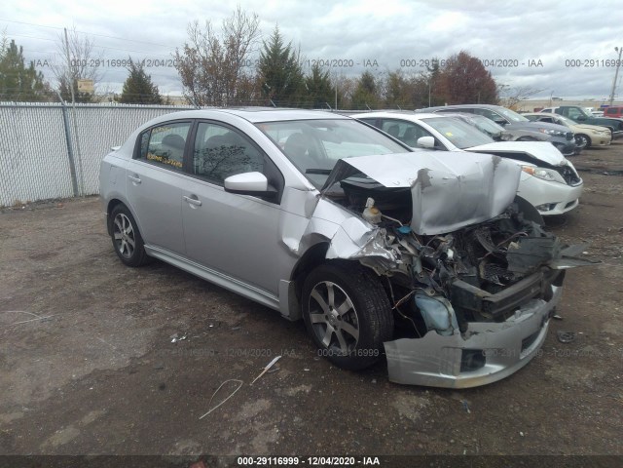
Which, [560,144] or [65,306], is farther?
[560,144]

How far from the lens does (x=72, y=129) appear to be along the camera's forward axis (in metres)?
9.26

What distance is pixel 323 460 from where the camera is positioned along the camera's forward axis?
94.7 inches

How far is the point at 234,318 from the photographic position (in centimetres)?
396

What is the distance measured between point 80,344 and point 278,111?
254cm

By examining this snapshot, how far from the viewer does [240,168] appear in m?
3.70

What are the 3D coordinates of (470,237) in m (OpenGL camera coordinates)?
(1.13, -0.02, -3.31)

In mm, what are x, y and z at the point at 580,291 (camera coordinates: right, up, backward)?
(2506, -530, -4363)

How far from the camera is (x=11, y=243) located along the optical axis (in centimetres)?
635

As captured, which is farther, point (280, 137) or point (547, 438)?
point (280, 137)

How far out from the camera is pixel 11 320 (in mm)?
4012

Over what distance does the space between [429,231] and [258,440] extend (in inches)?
62.3

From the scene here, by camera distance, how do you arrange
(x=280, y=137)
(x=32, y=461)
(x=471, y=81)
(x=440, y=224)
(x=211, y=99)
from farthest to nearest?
(x=471, y=81), (x=211, y=99), (x=280, y=137), (x=440, y=224), (x=32, y=461)

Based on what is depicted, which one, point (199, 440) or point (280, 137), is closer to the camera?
point (199, 440)

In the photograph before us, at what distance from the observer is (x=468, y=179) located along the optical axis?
316 cm

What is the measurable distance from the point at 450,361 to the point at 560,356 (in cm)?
114

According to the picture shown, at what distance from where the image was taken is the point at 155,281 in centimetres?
483

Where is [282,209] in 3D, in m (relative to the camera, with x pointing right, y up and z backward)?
(-0.20, 0.17, -3.29)

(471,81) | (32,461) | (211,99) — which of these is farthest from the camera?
(471,81)

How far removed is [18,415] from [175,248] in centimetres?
187

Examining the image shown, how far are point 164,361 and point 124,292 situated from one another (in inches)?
59.1

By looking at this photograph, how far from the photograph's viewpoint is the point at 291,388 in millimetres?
2979

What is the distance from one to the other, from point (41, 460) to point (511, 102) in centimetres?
3989
